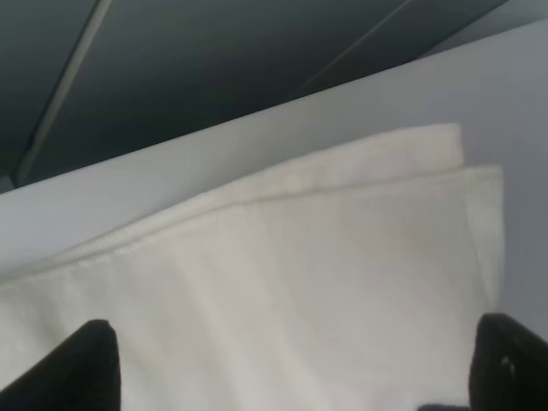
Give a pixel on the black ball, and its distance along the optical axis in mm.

No black ball in view

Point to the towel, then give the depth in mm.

(273, 273), 435 millimetres

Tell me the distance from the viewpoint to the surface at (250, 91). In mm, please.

813

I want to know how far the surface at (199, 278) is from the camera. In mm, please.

401

